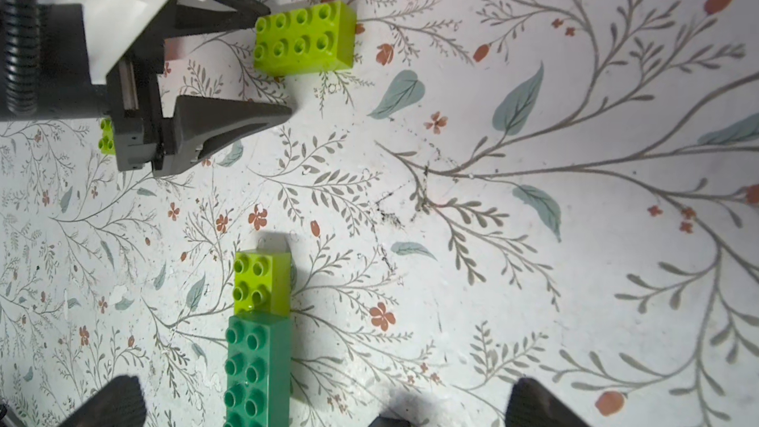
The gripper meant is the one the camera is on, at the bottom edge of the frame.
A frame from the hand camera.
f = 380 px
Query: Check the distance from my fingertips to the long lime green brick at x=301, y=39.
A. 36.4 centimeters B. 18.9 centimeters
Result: B
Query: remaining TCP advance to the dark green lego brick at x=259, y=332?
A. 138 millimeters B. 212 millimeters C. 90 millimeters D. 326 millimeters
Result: C
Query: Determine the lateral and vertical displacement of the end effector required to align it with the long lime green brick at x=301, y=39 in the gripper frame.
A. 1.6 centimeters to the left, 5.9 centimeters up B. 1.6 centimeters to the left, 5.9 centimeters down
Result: A
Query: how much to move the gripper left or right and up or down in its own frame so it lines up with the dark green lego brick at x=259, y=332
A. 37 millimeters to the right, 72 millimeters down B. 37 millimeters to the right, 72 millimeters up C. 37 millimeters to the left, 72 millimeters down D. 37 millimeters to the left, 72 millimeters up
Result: C
